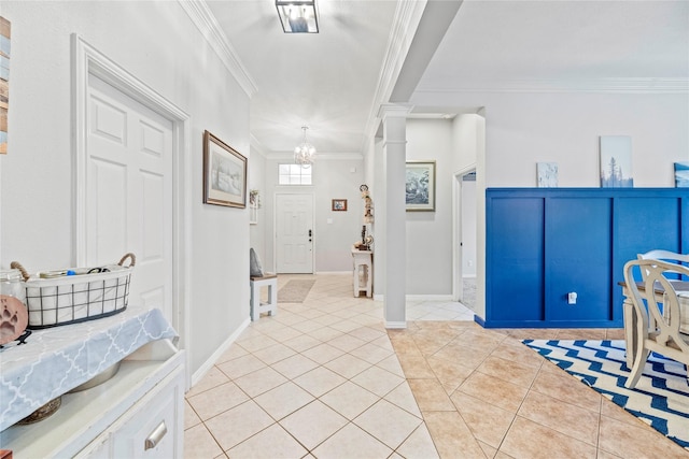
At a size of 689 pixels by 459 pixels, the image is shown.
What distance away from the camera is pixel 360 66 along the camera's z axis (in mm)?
2764

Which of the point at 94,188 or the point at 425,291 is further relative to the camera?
the point at 425,291

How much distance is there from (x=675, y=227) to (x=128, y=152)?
5027 mm

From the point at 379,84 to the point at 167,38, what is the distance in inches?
81.9

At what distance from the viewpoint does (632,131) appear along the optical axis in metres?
3.05

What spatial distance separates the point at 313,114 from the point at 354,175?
248cm

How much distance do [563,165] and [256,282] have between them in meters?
3.73

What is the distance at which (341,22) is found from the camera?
2125 millimetres

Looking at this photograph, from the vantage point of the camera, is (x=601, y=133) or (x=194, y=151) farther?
(x=601, y=133)

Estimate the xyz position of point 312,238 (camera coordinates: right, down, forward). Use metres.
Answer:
(-0.74, 0.20, 6.45)

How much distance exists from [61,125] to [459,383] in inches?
102

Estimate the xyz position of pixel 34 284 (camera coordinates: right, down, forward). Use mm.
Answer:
(-839, 149, 748)

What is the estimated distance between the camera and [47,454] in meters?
0.56

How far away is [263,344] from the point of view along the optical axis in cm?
260

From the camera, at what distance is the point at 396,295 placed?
3.04 m

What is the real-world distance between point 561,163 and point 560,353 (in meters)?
1.99

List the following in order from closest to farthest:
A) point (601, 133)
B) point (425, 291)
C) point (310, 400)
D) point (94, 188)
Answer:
point (94, 188) < point (310, 400) < point (601, 133) < point (425, 291)

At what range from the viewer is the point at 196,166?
204 cm

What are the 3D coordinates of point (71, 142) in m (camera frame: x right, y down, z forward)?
(-1.07, -0.34, 1.08)

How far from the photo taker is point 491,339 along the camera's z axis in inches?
109

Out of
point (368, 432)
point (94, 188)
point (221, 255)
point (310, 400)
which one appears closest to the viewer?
point (94, 188)

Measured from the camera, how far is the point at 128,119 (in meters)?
1.49

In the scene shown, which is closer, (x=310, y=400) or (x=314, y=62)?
(x=310, y=400)
